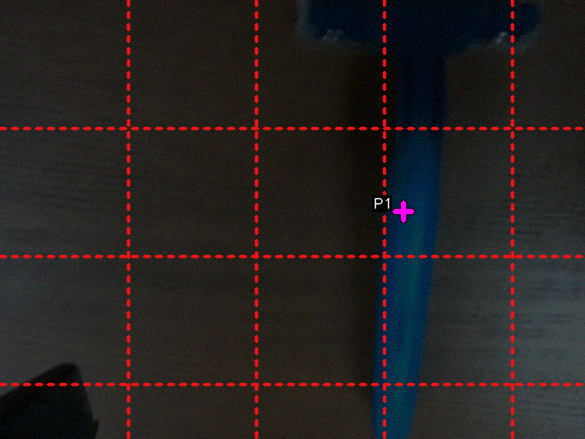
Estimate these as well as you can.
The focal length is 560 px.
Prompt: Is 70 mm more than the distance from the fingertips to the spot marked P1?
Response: yes

